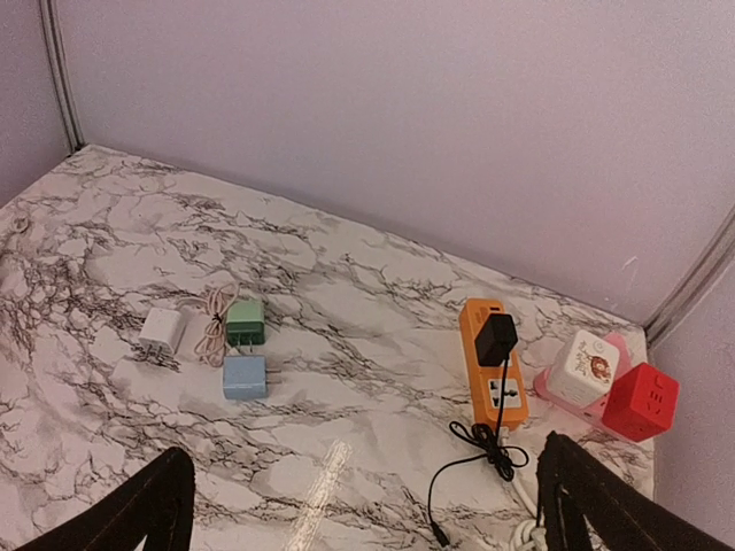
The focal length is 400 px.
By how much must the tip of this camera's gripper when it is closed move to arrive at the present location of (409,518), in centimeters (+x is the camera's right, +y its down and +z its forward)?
(4.5, 16.9, 21.4)

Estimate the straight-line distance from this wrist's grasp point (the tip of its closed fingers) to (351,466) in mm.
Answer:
276

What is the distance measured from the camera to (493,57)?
15.09 inches

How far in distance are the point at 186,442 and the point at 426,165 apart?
0.432 m

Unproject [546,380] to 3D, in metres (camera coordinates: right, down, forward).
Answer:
(0.204, 0.117, 0.385)

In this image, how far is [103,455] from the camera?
304mm

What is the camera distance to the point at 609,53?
32.4 cm

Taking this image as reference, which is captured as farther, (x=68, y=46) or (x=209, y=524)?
(x=68, y=46)

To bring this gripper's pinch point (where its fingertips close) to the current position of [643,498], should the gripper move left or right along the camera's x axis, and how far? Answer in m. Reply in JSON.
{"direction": "right", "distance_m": 0.058}

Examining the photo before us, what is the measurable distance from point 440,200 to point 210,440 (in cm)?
41.1

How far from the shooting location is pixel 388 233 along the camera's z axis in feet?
1.893

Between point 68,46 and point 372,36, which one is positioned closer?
point 372,36

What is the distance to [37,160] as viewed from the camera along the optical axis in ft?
2.118

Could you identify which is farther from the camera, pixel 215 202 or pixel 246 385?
pixel 215 202

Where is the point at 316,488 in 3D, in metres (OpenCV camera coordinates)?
(-0.037, 0.194, 0.320)

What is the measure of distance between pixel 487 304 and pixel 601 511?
0.407 metres

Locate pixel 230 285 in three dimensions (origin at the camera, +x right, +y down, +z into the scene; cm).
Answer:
(-15.8, 1.6, 47.4)

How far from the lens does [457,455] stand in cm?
35.4

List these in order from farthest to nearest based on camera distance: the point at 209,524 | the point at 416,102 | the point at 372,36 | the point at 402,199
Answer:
the point at 402,199
the point at 416,102
the point at 372,36
the point at 209,524

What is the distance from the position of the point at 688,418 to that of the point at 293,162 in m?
0.663

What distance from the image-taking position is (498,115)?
424mm

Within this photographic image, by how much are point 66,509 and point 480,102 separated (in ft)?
2.031

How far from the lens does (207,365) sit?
0.393 m

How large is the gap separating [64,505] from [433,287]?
49.6 centimetres

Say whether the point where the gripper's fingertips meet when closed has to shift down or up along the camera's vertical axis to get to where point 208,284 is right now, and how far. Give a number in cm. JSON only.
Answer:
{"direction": "up", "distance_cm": 3.7}

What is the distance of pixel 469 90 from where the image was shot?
41.9 cm

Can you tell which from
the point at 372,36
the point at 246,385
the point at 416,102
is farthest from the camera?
the point at 416,102
